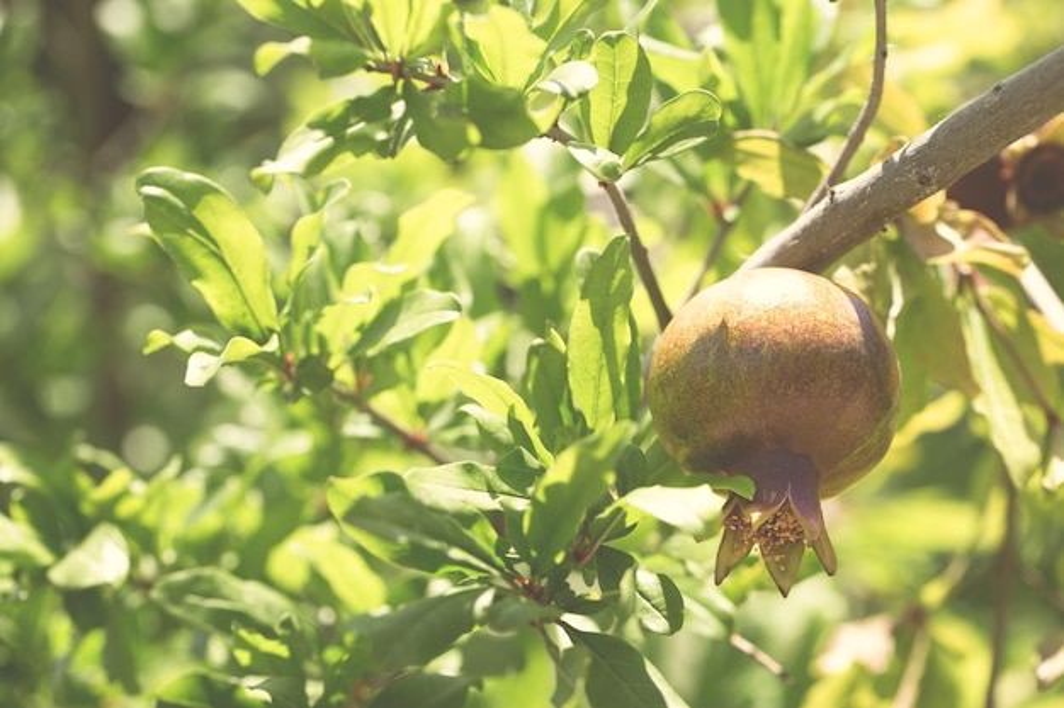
**Who's farther from the camera here, the spot at (876, 384) or the spot at (55, 513)?**
spot at (55, 513)

**What's the z-distance of the ripe pomegranate at (774, 404) from the camera in cm? Just the number.**
61.7

**Report the depth value at the green leaf at (602, 338). Answer in cm. Just the number.**
64.9

**Please determine how far apart the ripe pomegranate at (774, 404) and the green leaf at (602, 338) are. Answer in cm. Just the number.**
6.5

**Length of the straight line joining the spot at (556, 527) and the spot at (55, 513) in cm? Just the number.**
26.6

